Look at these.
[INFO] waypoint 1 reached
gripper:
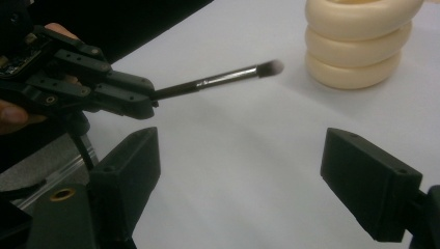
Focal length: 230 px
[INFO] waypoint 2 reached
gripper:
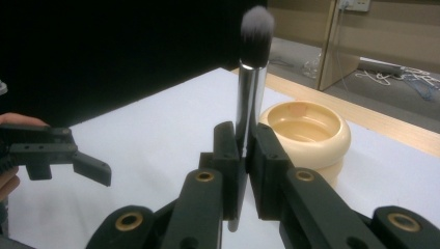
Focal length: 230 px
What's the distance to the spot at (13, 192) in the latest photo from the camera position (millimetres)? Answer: 327
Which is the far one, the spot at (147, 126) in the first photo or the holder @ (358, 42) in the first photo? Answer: spot at (147, 126) in the first photo
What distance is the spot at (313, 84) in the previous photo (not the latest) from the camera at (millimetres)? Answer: 291
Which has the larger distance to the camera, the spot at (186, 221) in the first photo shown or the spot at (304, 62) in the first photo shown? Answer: spot at (304, 62) in the first photo shown
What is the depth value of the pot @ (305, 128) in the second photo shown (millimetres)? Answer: 299
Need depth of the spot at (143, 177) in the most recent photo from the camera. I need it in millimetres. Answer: 332
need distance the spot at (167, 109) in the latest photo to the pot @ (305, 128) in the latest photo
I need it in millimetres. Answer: 290
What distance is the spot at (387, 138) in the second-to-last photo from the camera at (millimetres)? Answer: 222
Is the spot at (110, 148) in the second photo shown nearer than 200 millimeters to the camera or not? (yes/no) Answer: No
